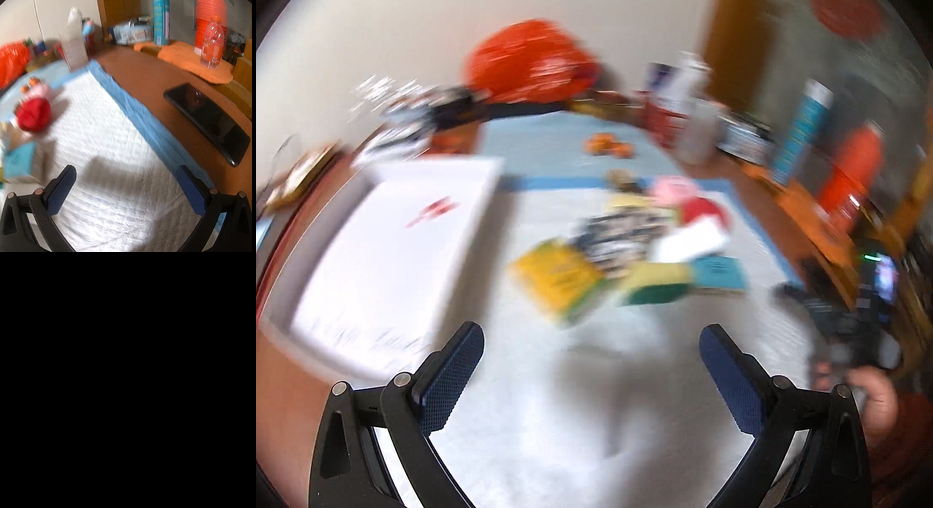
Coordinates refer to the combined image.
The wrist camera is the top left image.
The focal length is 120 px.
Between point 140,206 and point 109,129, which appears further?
point 109,129

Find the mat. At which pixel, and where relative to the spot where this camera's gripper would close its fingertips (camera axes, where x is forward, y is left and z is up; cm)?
(118,155), offset (0.5, 1.1, 0.8)

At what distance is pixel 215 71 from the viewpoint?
0.239 meters

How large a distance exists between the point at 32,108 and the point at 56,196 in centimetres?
14.6

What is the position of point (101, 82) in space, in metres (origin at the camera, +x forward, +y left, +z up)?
(0.234, 0.051, 0.091)

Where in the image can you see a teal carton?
(161, 21)

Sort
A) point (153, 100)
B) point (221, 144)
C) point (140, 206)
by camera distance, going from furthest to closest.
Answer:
1. point (153, 100)
2. point (221, 144)
3. point (140, 206)

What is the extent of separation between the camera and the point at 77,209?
0.309 ft

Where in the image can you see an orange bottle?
[212,42]

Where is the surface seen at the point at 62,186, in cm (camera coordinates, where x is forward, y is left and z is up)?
(7.3, 4.9, -4.6)

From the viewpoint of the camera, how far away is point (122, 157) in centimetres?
13.1

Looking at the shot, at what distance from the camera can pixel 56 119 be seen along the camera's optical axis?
0.596 ft

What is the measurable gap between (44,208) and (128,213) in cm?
7.8

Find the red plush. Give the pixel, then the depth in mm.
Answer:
[33,114], 141 mm

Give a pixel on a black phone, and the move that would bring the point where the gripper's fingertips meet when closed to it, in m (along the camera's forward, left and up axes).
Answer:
(207, 120), offset (0.013, -0.114, 0.051)

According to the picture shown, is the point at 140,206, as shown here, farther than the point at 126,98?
No

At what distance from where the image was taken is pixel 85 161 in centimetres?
13.1

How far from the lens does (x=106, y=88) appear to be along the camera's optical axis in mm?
216

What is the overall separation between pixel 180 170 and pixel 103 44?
0.656m

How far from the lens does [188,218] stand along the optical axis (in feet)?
0.260

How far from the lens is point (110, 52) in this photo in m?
0.392

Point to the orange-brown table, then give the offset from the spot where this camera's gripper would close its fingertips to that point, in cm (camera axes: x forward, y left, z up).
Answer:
(146, 73), offset (11.5, -4.4, 15.6)

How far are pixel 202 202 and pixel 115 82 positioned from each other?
0.735ft
